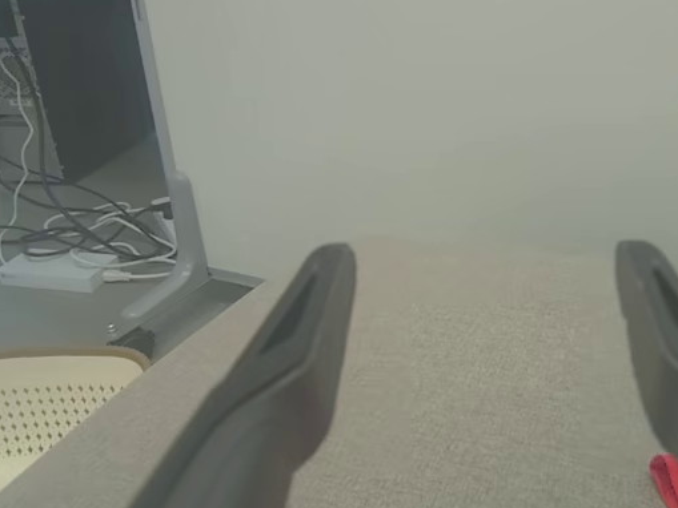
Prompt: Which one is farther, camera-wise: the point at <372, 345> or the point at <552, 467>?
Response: Of the two, the point at <372, 345> and the point at <552, 467>, the farther is the point at <372, 345>.

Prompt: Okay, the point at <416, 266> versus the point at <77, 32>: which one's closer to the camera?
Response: From the camera's viewpoint, the closer of the point at <416, 266> and the point at <77, 32> is the point at <416, 266>.

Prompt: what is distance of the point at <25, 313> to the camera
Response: The camera is separated from the point at <25, 313> by 128 cm.

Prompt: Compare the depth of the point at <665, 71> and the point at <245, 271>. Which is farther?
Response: Seen from the camera, of the point at <665, 71> and the point at <245, 271> the further one is the point at <245, 271>.

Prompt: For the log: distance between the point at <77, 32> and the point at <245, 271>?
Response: The point at <245, 271> lies at a distance from the point at <77, 32> of about 99 cm.

